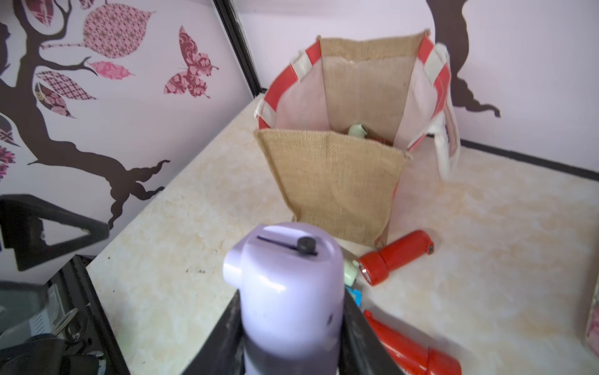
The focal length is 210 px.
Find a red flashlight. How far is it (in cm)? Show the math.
Location: (379, 262)
Edge pixels: (362, 274), (429, 236)
Size in the image = sqrt((429 - 362)**2 + (274 - 236)**2) = 77 px
Real size ~ 12.6 cm
Depth = focal length * real size / size in the image = 210 * 12.6 / 77 = 34.4 cm
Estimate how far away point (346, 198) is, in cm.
30.6
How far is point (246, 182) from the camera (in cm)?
55.8
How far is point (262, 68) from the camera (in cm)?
74.3
